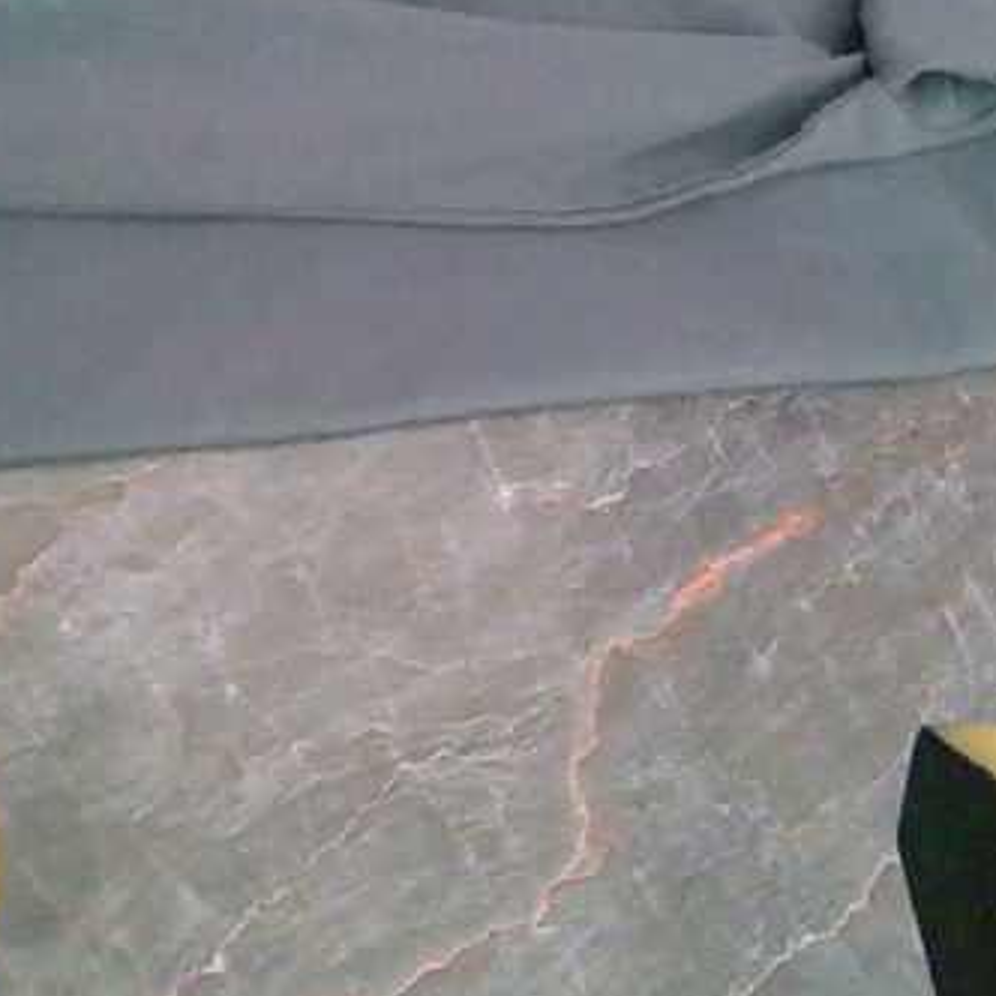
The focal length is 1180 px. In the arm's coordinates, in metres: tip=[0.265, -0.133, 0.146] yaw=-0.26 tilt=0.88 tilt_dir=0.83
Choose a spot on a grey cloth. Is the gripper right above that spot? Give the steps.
Grey cloth: pixel (43, 40)
Going straight down, the gripper lands at: (77, 750)
Error right in the image ≈ -0.018 m
Error up in the image ≈ 0.137 m
Image right, in the arm's axes = (cos(yaw), sin(yaw)) = (cos(-0.26), sin(-0.26)) = (0.966, -0.257)
Image up, in the arm's axes = (-sin(yaw), cos(yaw)) = (0.257, 0.966)
Move = error right × image right + error up × image up = -0.018 × (0.966, -0.257) + 0.137 × (0.257, 0.966) = (0.018, 0.137) m
Target = tip + move = (0.265, -0.133) + (0.018, 0.137) = (0.283, 0.004) m
Distance to move = √(0.018² + 0.137²) = 0.138 m
Lined up (within 0.02 m)? 0.138 ≥ 0.02, so no
